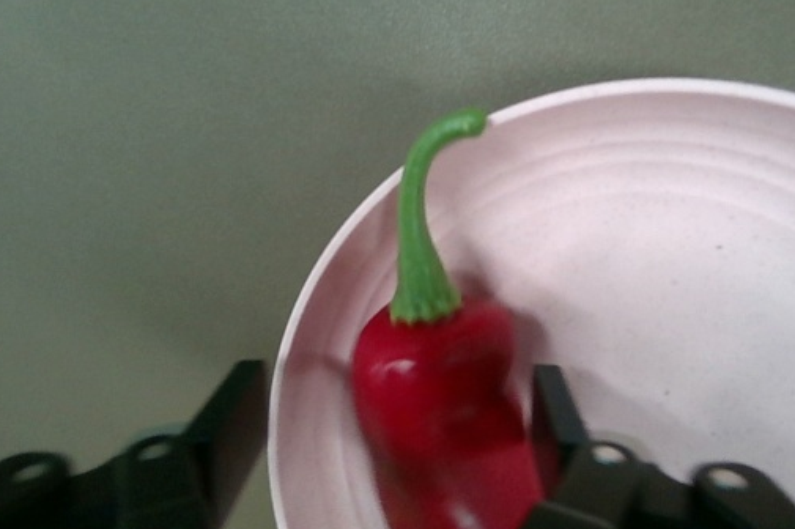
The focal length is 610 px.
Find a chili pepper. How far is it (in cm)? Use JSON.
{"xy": [441, 402], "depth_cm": 14.1}
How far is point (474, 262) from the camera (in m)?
0.171
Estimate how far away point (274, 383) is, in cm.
15.8
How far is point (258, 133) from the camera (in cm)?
19.3
